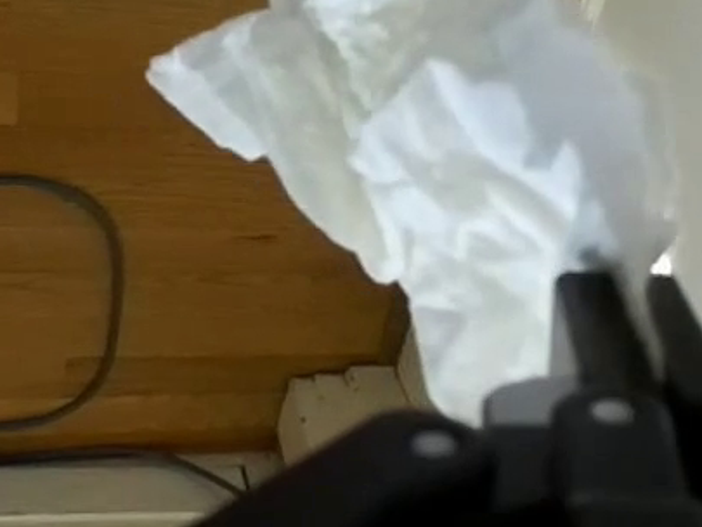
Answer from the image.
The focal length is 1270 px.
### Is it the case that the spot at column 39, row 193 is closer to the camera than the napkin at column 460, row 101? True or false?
false

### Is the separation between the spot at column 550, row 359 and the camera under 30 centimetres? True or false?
true

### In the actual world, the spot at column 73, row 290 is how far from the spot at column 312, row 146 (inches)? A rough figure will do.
45 inches

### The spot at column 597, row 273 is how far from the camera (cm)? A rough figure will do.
16 centimetres

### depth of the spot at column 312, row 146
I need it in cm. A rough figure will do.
20 centimetres

